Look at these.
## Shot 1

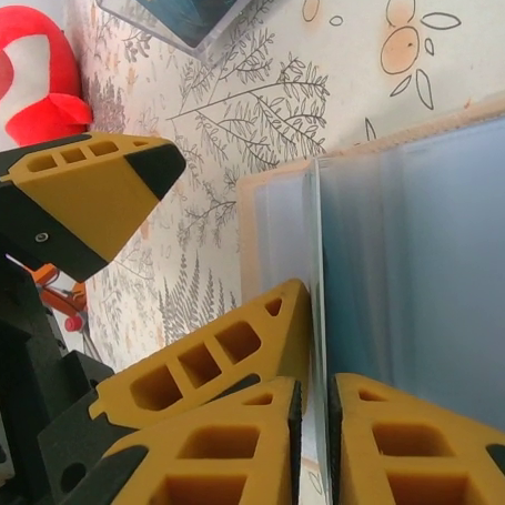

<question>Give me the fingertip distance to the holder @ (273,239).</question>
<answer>8.1 cm</answer>
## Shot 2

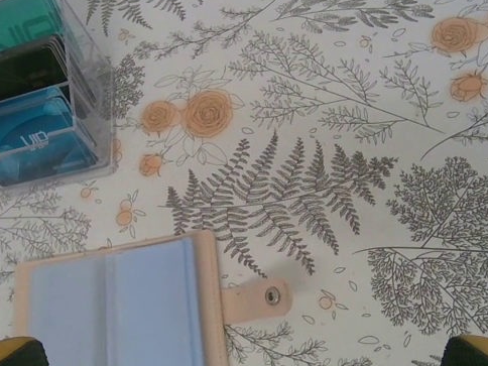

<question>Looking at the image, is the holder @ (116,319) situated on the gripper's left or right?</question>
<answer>left</answer>
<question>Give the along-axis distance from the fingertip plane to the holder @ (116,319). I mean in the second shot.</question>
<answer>14.1 cm</answer>
